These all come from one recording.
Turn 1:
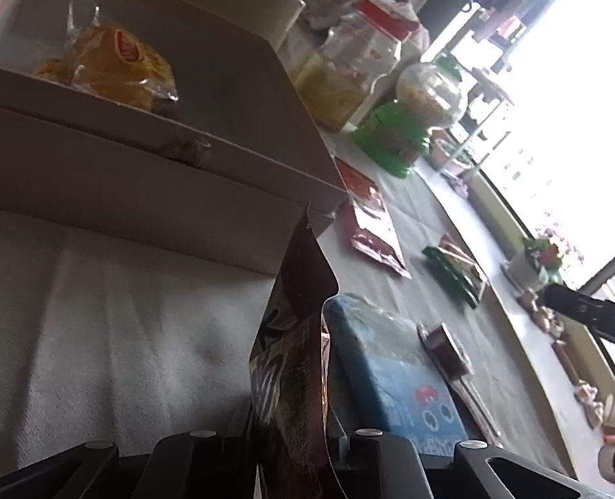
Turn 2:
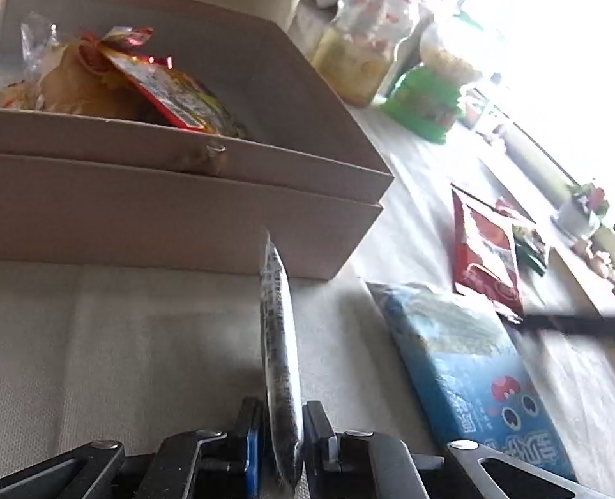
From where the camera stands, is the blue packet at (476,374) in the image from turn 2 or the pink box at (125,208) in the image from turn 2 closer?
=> pink box
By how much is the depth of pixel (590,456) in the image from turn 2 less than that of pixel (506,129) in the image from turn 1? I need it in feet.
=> 9.8
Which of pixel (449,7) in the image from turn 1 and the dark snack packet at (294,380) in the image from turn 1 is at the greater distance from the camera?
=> pixel (449,7) in the image from turn 1
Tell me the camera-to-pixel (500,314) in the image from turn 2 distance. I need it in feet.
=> 1.0
